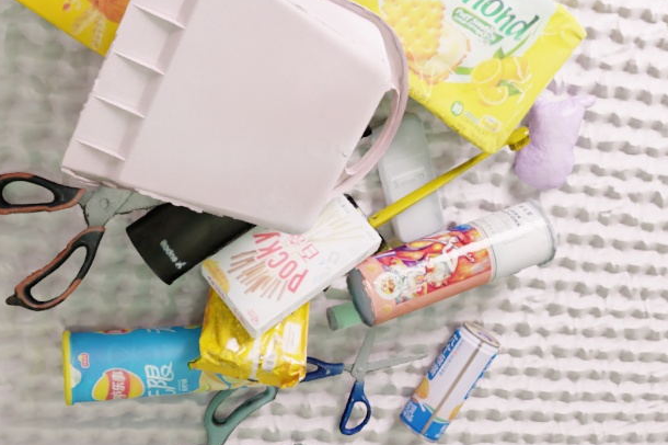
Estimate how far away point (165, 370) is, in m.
0.958
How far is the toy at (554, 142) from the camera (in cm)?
105.4
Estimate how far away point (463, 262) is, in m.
1.004
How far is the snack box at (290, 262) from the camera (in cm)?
96.6
